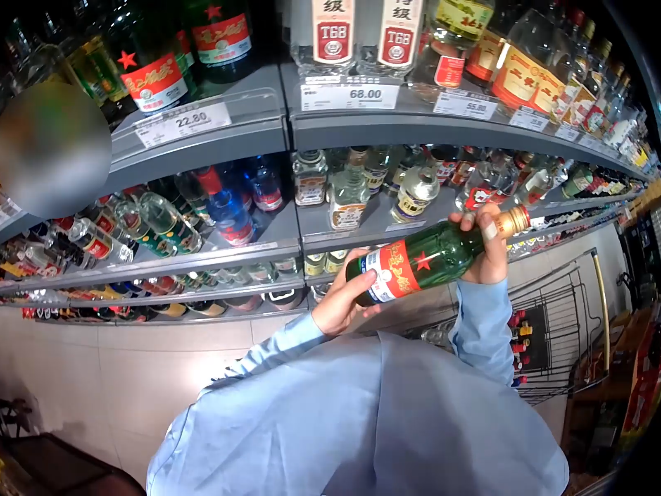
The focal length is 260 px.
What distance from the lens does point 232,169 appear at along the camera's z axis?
0.444m

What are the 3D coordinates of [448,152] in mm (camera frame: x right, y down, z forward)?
(273, -212, 504)

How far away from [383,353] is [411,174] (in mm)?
350

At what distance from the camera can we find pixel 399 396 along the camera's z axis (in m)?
0.214

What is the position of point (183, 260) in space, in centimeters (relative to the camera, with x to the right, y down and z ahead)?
(-35.8, 3.2, 54.8)

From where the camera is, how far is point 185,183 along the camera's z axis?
1.349 ft

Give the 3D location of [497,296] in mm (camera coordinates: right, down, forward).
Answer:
(202, 57, 253)

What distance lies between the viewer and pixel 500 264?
240mm

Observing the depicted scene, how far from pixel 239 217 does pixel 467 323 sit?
0.410 m

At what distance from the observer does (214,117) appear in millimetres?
210

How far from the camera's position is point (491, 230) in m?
0.229

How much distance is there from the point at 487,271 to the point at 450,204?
42.4 cm

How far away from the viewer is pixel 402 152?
50.0 cm

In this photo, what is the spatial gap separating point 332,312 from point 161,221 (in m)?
0.414

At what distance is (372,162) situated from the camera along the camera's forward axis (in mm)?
490

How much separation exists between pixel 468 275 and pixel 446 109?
20.2 centimetres

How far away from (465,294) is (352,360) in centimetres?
16.6

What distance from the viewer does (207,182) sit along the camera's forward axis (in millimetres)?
342
